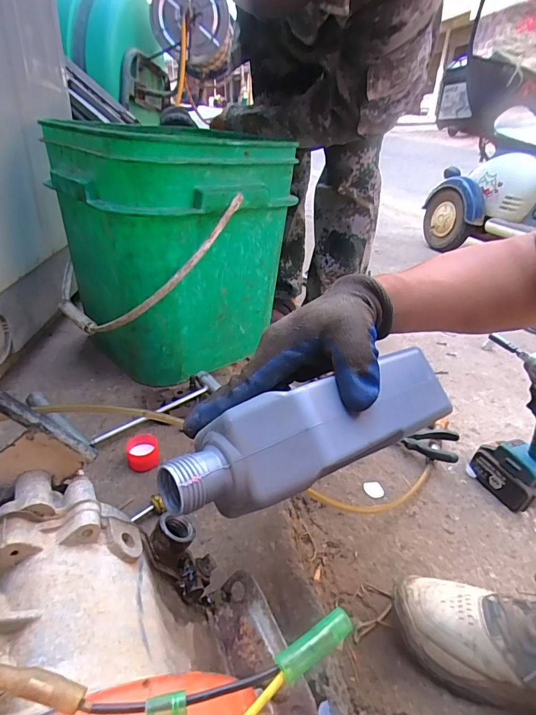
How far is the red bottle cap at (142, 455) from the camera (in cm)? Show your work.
Opposite edges: (142, 433), (142, 473)
Actual size ≈ 4.7 cm
Apparent size = 473 - 433 = 40 px
Focal length ≈ 410 px
Depth = focal length * actual size / apparent size = 410 * 4.7 / 40 = 48.2 cm
